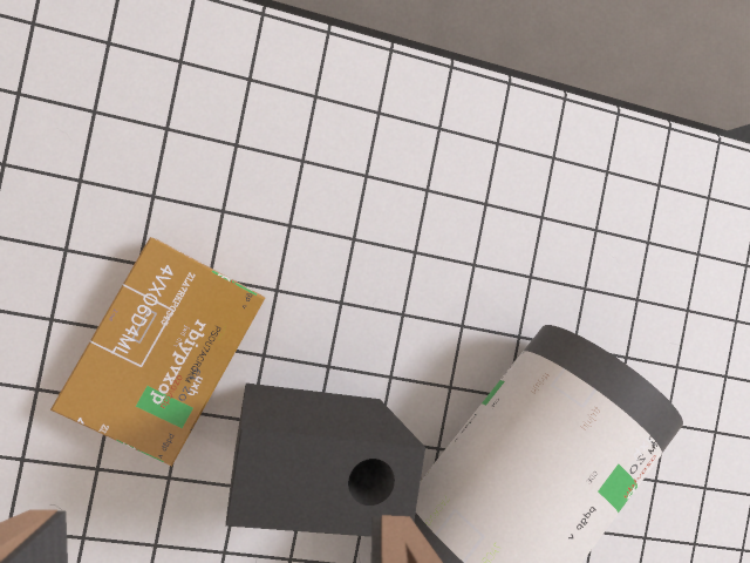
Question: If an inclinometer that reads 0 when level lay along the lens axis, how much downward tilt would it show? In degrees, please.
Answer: Approx. 79 degrees

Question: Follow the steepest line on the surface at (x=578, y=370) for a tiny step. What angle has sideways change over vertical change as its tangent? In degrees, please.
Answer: Approx. 43 degrees

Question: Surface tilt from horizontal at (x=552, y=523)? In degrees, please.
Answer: Approx. 4 degrees

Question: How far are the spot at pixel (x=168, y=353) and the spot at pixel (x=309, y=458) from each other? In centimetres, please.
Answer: Approx. 8 cm

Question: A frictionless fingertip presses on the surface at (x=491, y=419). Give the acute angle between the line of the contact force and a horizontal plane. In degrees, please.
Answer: Approx. 12 degrees

